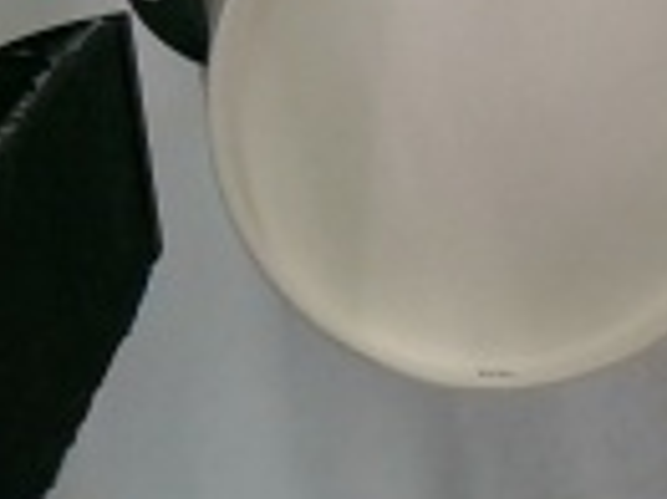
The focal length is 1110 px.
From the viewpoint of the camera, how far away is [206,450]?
0.704 ft

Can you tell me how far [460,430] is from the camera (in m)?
0.214

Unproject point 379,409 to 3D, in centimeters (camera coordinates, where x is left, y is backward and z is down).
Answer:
(-1.0, -21.7, 3.0)

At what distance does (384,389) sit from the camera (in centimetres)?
21.9

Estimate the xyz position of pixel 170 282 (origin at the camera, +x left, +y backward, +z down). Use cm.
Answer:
(3.2, -23.3, 0.6)

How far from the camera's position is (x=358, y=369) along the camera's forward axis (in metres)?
0.221

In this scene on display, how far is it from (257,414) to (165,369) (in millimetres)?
21

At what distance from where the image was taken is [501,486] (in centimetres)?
20.8

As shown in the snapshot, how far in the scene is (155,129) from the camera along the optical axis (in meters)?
0.253

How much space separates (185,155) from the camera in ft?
0.820

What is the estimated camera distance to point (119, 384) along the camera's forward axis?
222 mm

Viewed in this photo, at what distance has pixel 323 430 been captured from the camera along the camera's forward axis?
0.707 ft

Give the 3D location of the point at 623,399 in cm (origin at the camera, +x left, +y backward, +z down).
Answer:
(-5.7, -21.5, 2.9)
